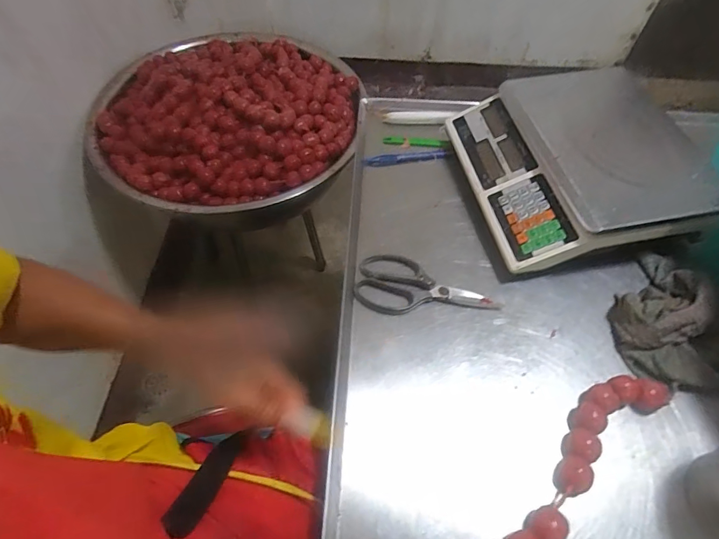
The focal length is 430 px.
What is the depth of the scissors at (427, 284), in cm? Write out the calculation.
Edge pixels: (359, 303), (498, 303)
True span across the line of sight ~ 20.0 cm
Span in the image = 498 - 359 = 139 px
Distance = focal length * true span / span in the image = 430 * 20.0 / 139 = 61.9 cm
